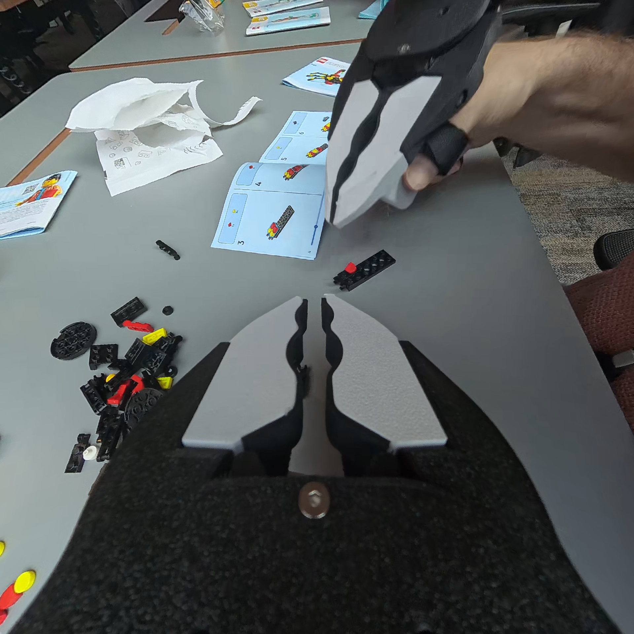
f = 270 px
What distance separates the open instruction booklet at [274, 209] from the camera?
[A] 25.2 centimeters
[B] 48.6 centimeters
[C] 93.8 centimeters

A

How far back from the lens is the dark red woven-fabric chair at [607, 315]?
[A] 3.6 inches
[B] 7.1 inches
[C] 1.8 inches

B

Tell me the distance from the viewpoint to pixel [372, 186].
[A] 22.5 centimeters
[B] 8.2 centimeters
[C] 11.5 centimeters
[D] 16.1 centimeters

D

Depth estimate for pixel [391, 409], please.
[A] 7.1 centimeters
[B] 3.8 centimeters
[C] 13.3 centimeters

A

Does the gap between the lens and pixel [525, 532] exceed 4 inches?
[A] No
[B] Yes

A

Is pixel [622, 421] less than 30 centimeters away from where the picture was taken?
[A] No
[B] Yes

B

